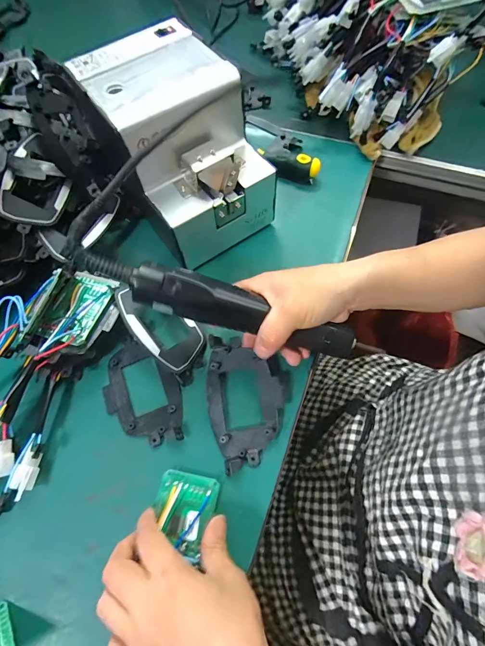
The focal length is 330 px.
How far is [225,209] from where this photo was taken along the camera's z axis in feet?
1.080

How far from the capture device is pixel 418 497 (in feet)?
0.847

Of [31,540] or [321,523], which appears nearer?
[31,540]

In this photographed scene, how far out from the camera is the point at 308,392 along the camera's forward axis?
51.4 centimetres

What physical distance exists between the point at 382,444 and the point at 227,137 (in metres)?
0.364

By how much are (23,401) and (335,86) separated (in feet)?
1.669

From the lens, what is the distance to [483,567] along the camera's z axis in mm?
185

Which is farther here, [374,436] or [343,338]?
[374,436]

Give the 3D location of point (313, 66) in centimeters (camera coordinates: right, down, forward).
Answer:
(9.4, -33.9, 43.6)

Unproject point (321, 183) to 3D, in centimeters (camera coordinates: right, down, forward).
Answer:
(10.1, -18.0, 42.6)

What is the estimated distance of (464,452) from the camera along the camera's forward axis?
0.234 metres

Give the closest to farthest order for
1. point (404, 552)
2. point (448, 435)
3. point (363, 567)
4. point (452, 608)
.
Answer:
1. point (452, 608)
2. point (448, 435)
3. point (404, 552)
4. point (363, 567)

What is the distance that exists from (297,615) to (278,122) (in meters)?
0.645

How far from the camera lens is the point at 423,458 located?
0.864 ft

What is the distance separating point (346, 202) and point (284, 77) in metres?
0.260

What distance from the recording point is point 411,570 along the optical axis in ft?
0.862

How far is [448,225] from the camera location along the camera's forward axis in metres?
1.110

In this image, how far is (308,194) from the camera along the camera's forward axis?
0.420 meters

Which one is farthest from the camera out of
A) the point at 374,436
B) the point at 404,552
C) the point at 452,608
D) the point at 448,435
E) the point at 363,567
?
the point at 374,436

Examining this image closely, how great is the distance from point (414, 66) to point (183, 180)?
36.5 centimetres

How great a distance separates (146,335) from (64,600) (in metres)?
0.219

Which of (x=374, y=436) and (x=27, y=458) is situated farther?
(x=374, y=436)

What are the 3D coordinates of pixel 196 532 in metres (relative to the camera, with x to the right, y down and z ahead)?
(-0.038, 0.170, 0.268)
